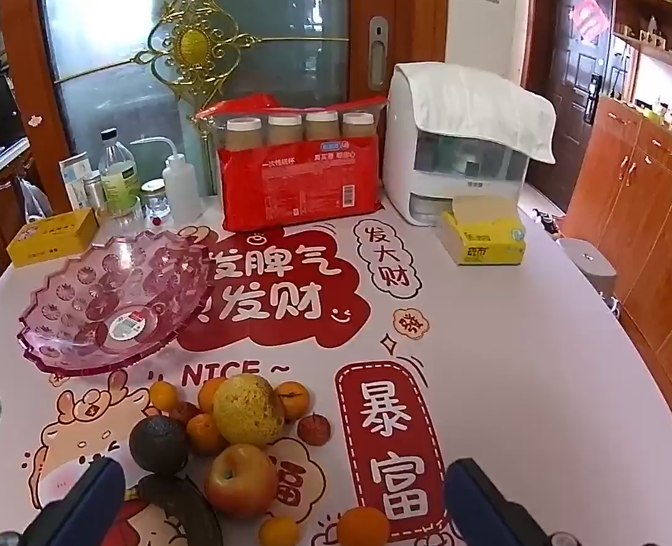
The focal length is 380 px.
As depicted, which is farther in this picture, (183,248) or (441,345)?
(183,248)

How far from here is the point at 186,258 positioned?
0.503 metres

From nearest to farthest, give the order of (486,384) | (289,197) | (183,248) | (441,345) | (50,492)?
(50,492) < (486,384) < (441,345) < (183,248) < (289,197)

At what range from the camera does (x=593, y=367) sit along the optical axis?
1.509 ft

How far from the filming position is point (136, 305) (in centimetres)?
49.1

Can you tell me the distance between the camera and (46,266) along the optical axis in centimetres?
57.4

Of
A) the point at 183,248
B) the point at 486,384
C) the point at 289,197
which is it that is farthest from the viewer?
the point at 289,197

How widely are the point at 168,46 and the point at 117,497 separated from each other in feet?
2.551

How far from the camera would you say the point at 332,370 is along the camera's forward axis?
42.9cm

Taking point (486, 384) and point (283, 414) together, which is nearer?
point (283, 414)

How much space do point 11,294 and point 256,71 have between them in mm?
630

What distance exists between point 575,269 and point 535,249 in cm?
9.4

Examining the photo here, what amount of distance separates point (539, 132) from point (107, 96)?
829 mm

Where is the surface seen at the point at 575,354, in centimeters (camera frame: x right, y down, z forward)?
(36.2, 9.9, 47.8)

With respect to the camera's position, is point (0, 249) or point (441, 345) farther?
point (0, 249)

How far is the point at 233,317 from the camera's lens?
1.593 ft

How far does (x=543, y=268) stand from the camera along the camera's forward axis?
64.2 centimetres

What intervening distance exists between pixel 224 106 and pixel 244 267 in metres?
0.271

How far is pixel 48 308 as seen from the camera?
1.361ft

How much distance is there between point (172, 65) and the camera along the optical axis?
627 millimetres

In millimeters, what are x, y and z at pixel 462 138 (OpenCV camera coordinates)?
(219, -237, 603)

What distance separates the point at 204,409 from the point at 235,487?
110 millimetres

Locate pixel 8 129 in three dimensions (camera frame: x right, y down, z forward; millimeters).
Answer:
(-1680, -908, 1385)
